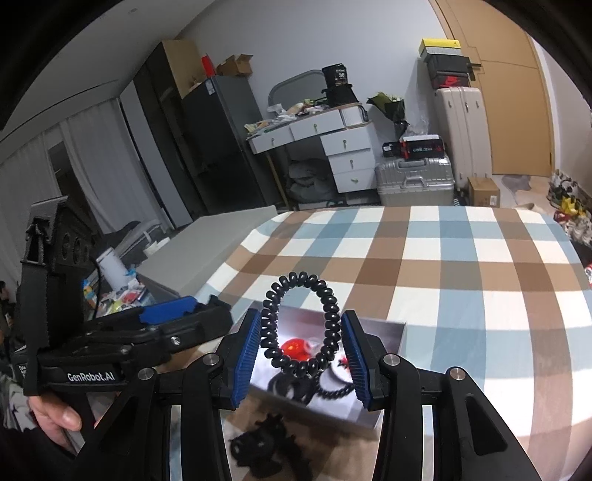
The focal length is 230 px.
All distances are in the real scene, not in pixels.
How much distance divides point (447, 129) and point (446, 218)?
119.8cm

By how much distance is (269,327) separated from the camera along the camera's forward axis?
0.120 metres

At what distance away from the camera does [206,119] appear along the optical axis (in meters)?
1.653

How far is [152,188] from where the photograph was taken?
2.597 m

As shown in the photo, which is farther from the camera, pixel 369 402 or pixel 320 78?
pixel 320 78

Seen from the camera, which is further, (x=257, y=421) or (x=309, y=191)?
(x=309, y=191)

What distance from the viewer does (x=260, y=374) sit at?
0.819 feet

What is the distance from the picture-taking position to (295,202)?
201.7cm

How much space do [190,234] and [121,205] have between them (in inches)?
110.35

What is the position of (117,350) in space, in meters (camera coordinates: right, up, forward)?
(-0.088, -0.045, 0.075)

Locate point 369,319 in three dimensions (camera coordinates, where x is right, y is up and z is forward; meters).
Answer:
(0.062, -0.058, 0.197)

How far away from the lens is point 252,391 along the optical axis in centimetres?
20.0

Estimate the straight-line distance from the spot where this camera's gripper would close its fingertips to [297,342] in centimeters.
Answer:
15.2

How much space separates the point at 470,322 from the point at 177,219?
3341 millimetres

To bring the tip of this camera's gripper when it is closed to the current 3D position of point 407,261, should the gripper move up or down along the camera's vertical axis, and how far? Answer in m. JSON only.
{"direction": "up", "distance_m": 0.028}

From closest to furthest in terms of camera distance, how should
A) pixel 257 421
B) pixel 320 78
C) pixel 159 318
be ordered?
pixel 159 318
pixel 257 421
pixel 320 78

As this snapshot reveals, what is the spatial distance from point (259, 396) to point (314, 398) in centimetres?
5.7

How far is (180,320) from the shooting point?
108mm

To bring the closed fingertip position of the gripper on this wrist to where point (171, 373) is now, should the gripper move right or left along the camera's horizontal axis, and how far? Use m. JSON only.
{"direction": "left", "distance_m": 0.052}

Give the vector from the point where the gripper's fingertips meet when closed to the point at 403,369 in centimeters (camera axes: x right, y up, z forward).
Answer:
(3.5, -0.4, -6.0)

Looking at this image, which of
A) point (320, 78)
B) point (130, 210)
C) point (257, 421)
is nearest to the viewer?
point (257, 421)

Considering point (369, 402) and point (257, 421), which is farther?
point (257, 421)

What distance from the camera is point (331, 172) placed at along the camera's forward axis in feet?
5.908

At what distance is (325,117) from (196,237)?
4.023 ft

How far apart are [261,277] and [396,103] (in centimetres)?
158.3

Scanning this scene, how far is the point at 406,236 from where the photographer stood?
0.387m

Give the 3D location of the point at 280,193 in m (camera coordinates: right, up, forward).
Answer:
(-0.207, 0.592, 2.098)
